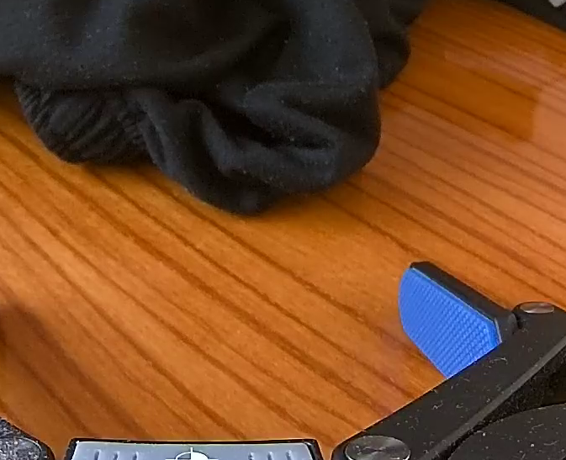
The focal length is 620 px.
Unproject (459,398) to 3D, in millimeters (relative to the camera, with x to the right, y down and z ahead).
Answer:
(22, 21, 75)

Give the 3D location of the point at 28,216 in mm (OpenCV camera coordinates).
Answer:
(-70, -2, 165)

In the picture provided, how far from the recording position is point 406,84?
24.1 cm

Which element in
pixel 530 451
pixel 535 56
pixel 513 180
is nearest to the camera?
pixel 530 451

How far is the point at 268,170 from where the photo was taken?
16.7 cm

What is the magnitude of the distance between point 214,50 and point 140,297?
72mm

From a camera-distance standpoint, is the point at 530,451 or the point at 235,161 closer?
the point at 530,451

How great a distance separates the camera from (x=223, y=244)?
0.549 feet

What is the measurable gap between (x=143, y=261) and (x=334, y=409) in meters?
0.062

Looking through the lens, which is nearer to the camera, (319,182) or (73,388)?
(73,388)

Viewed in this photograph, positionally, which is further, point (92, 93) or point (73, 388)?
point (92, 93)

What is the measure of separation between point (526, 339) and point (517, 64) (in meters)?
0.209

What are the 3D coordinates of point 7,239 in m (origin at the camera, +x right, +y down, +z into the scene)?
(-0.073, 0.004, 0.158)

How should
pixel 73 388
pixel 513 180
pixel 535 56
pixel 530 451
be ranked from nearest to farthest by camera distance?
pixel 530 451 → pixel 73 388 → pixel 513 180 → pixel 535 56

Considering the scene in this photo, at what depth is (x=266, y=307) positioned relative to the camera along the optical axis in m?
0.154

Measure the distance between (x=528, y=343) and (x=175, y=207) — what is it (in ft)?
0.371

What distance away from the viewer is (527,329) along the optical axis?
89 mm

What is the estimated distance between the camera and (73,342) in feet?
0.454

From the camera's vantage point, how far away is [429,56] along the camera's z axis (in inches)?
10.23

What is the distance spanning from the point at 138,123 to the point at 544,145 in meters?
0.147

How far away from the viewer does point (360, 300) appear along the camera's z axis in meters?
0.159

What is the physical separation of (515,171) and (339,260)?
0.260 feet

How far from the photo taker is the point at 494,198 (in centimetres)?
19.4
